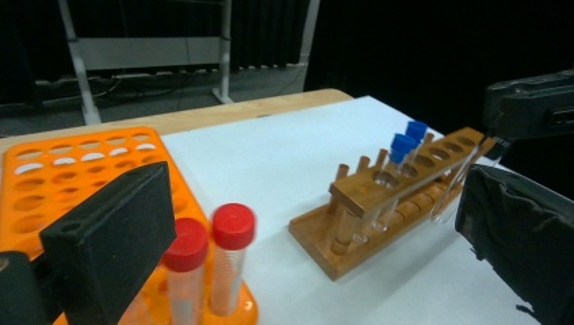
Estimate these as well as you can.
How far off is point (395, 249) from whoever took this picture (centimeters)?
About 29.4 centimeters.
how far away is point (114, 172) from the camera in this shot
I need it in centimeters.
About 25.2 centimeters.
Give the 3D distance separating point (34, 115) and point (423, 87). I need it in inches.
About 71.6 inches.
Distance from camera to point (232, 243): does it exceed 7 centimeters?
Yep.
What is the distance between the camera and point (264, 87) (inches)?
About 86.2 inches.
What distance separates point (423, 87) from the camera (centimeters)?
About 106.7 centimeters.
